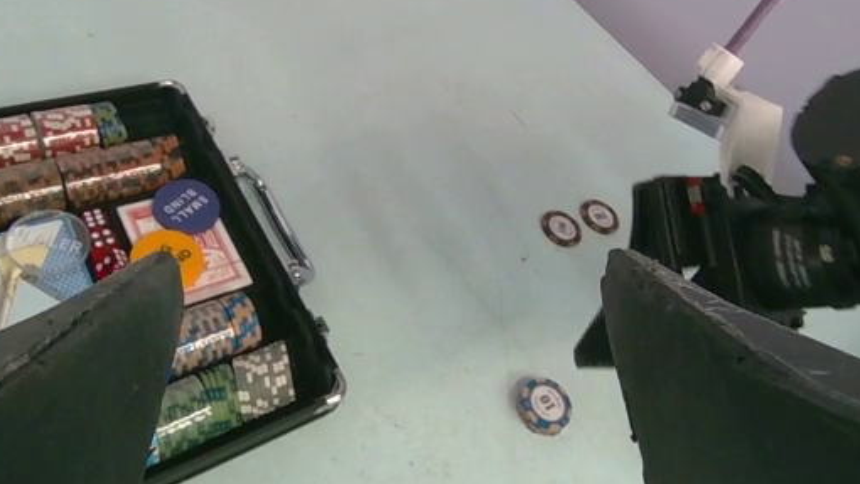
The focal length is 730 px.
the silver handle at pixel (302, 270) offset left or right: 6.9cm to the left
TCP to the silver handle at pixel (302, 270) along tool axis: 21.1cm
